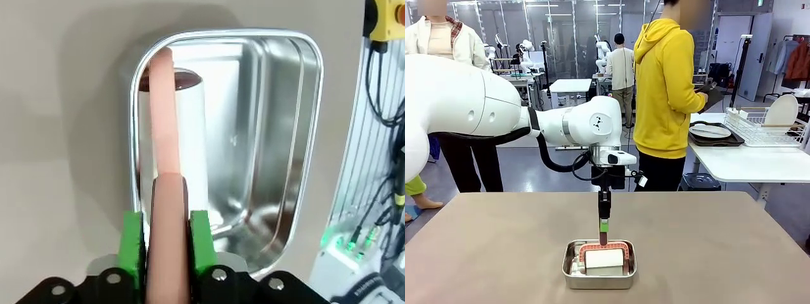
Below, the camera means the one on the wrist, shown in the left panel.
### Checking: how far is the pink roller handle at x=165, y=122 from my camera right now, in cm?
Approx. 16.9 cm.

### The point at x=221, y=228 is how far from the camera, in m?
Approx. 0.303 m.

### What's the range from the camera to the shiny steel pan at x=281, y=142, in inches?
Approx. 10.3 in.

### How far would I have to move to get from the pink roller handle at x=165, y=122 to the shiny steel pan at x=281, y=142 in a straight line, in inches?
Approx. 4.7 in.

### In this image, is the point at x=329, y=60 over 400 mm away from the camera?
Nope.

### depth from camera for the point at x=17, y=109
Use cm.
Approx. 18.9 cm.

